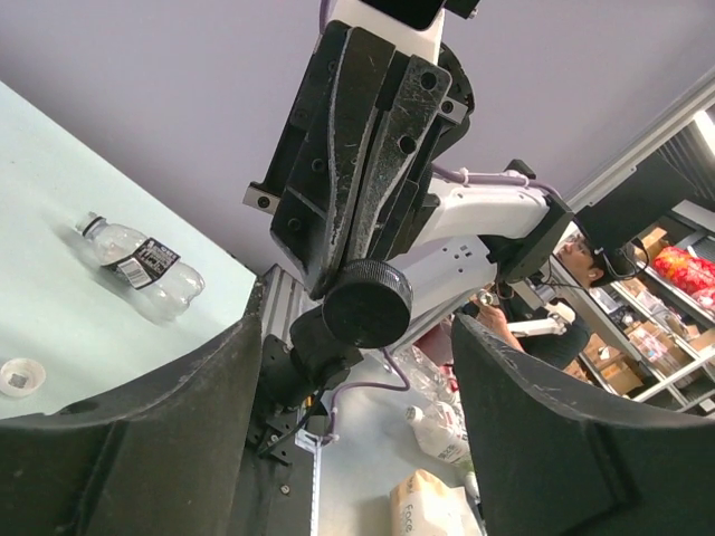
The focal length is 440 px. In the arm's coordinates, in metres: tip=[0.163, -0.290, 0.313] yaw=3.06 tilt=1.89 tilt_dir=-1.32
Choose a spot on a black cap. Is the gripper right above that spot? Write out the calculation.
Black cap: at (368, 305)
Going straight down, the gripper lands at: (355, 322)
Error right in the image ≈ -0.002 m
Error up in the image ≈ -0.001 m
Image right, in the arm's axes = (cos(yaw), sin(yaw)) = (cos(3.06), sin(3.06)) = (-0.997, 0.082)
Image up, in the arm's axes = (-sin(yaw), cos(yaw)) = (-0.082, -0.997)
Move = error right × image right + error up × image up = -0.002 × (-0.997, 0.082) + (-0.001) × (-0.082, -0.997) = (0.002, 0.001) m
Target = tip + move = (0.163, -0.290) + (0.002, 0.001) = (0.165, -0.289) m
Length of the move = √(0.002² + 0.001²) = 0.002 m
Lined up (within 0.02 m)? 0.002 < 0.02, so yes
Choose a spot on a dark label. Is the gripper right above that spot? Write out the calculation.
Dark label: at (140, 262)
Going straight down, the gripper lands at: (355, 322)
Error right in the image ≈ -0.101 m
Error up in the image ≈ 0.322 m
Image right, in the arm's axes = (cos(yaw), sin(yaw)) = (cos(3.06), sin(3.06)) = (-0.997, 0.082)
Image up, in the arm's axes = (-sin(yaw), cos(yaw)) = (-0.082, -0.997)
Move = error right × image right + error up × image up = -0.101 × (-0.997, 0.082) + 0.322 × (-0.082, -0.997) = (0.074, -0.329) m
Target = tip + move = (0.163, -0.290) + (0.074, -0.329) = (0.237, -0.619) m
Length of the move = √(0.074² + (-0.329)²) = 0.337 m
Lined up (within 0.02 m)? 0.337 ≥ 0.02, so no
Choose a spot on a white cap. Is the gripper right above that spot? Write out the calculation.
White cap: at (22, 376)
Going straight down, the gripper lands at: (355, 322)
Error right in the image ≈ -0.098 m
Error up in the image ≈ 0.160 m (as if seen from straight overhead; perspective puts the point's pixel below the landing spot)
Image right, in the arm's axes = (cos(yaw), sin(yaw)) = (cos(3.06), sin(3.06)) = (-0.997, 0.082)
Image up, in the arm's axes = (-sin(yaw), cos(yaw)) = (-0.082, -0.997)
Move = error right × image right + error up × image up = -0.098 × (-0.997, 0.082) + 0.160 × (-0.082, -0.997) = (0.085, -0.168) m
Target = tip + move = (0.163, -0.290) + (0.085, -0.168) = (0.248, -0.458) m
Length of the move = √(0.085² + (-0.168)²) = 0.188 m
Lined up (within 0.02 m)? 0.188 ≥ 0.02, so no
